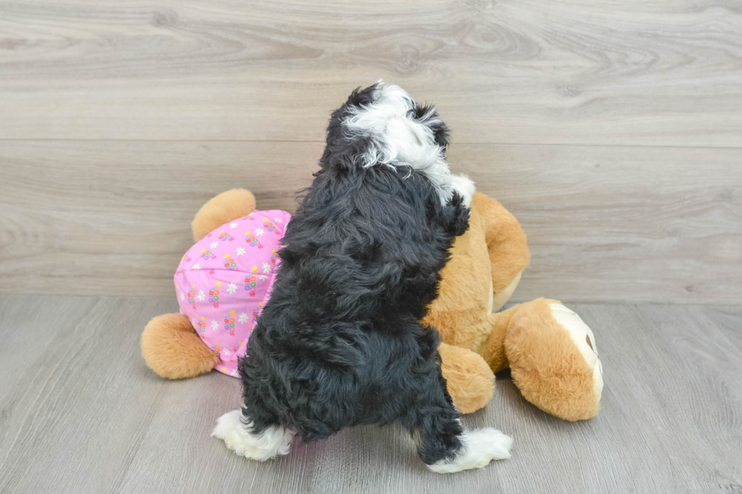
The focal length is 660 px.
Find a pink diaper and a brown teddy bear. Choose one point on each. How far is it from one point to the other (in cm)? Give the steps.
Pink diaper: at (231, 282), depth: about 60.7 cm
Brown teddy bear: at (456, 314), depth: about 59.5 cm
Offset in the image plane: about 20.7 cm
Depth offset = 60.7 - 59.5 = 1.2 cm
Distance = sqrt(offset in the image plane^2 + depth offset^2) = sqrt(20.7^2 + 1.2^2) = 20.7 cm
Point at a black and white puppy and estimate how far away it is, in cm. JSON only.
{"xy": [364, 294], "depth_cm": 49.2}
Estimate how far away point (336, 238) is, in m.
0.51
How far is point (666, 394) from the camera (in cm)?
62.9
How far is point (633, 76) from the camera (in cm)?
67.6
